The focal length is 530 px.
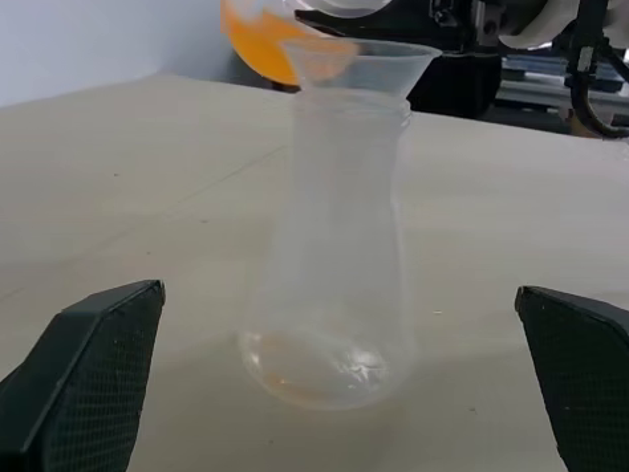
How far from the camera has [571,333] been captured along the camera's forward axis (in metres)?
0.084

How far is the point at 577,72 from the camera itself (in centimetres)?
25.4

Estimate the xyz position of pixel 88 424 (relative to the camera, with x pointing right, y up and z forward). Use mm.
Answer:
(-29, -25, 66)

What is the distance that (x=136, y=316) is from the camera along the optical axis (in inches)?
3.35

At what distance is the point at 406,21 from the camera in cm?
25.8

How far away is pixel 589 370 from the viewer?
7.8cm

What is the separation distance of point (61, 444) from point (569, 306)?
0.251 feet

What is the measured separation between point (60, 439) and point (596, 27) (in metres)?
0.276

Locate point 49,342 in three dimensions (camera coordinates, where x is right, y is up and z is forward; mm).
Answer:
(-36, -14, 69)

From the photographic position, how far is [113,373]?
74 millimetres

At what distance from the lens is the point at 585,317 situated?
0.079 metres

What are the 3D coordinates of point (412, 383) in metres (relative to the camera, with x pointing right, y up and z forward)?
(0.049, -0.075, 0.261)

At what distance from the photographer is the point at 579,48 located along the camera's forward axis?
0.251m

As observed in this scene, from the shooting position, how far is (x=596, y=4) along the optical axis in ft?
0.800
